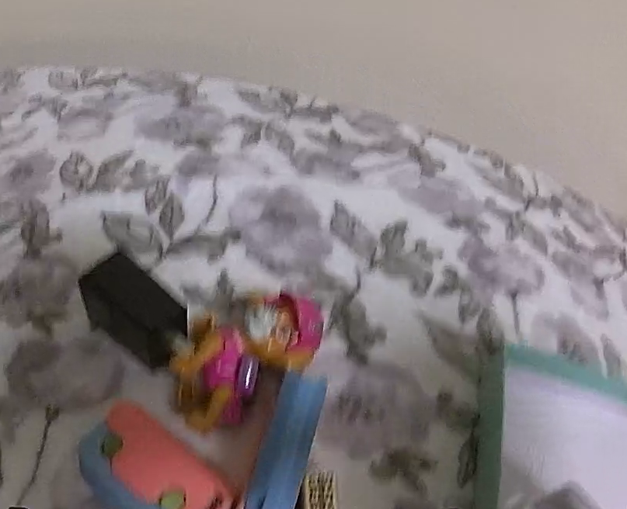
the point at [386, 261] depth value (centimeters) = 30
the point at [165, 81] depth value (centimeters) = 43
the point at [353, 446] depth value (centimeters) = 21
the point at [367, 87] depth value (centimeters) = 43
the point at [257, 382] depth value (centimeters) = 23
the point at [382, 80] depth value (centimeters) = 43
